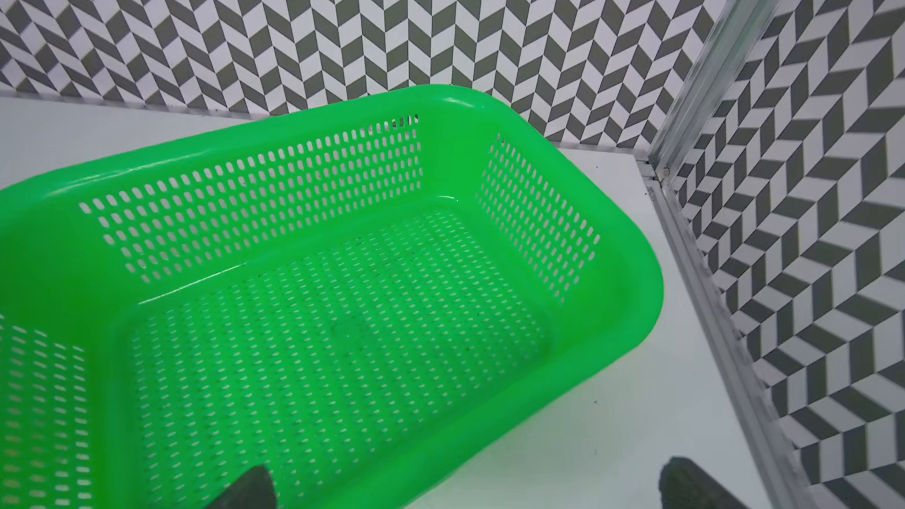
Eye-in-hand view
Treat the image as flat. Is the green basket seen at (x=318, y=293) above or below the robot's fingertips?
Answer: above
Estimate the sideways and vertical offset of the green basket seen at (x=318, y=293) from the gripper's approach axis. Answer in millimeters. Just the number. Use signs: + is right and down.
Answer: (-104, 83)
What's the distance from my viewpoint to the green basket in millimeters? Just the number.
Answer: 327
